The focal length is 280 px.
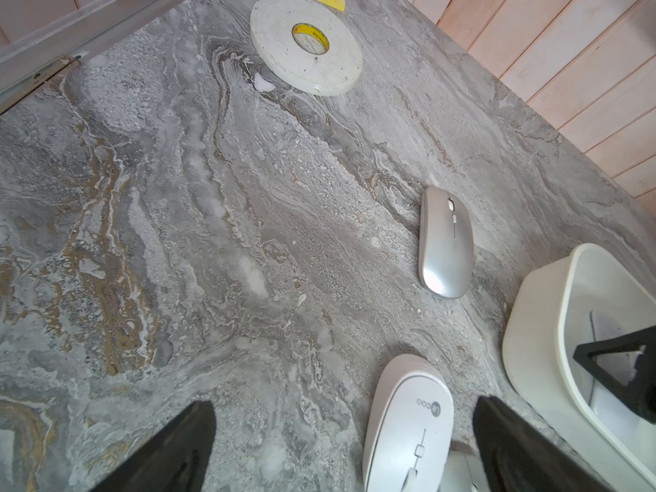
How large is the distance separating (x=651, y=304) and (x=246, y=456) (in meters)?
0.382

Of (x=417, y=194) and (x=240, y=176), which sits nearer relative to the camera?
(x=240, y=176)

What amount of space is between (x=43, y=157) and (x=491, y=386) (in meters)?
0.379

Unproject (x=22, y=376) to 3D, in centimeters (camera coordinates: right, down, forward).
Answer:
(-16.0, 6.4, 15.4)

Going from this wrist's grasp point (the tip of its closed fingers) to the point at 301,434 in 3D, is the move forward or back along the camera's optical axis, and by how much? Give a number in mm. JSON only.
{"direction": "forward", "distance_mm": 88}

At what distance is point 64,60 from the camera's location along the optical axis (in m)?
0.222

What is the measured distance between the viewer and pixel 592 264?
0.256 metres

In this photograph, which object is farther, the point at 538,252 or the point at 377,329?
the point at 538,252

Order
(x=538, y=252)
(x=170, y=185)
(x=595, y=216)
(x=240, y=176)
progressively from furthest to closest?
1. (x=595, y=216)
2. (x=538, y=252)
3. (x=240, y=176)
4. (x=170, y=185)

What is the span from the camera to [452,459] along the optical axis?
194 mm

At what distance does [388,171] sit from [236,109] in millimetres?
153

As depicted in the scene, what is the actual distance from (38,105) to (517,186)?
1.551 ft

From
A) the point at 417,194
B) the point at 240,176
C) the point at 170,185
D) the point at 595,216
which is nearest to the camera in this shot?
the point at 170,185

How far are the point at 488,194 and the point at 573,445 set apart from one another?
0.812 feet

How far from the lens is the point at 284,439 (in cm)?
17.9

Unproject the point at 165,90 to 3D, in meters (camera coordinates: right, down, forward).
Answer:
(-0.132, -0.119, 0.237)

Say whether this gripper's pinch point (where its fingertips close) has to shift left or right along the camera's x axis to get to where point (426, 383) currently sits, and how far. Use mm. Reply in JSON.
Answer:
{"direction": "right", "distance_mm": 64}

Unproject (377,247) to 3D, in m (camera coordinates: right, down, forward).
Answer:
(0.046, 0.002, 0.250)

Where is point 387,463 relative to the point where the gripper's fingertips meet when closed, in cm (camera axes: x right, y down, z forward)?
(3.2, 7.7, 7.7)

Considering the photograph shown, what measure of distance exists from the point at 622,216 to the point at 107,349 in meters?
0.660

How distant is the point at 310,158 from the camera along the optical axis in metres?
0.259

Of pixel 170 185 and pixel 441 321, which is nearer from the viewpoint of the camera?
pixel 170 185

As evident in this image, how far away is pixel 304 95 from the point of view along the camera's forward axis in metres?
0.284

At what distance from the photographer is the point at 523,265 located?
0.999 feet

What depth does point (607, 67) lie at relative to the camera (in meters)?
0.384

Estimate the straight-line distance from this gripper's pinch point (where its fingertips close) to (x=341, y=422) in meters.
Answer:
0.117

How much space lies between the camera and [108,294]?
0.582 feet
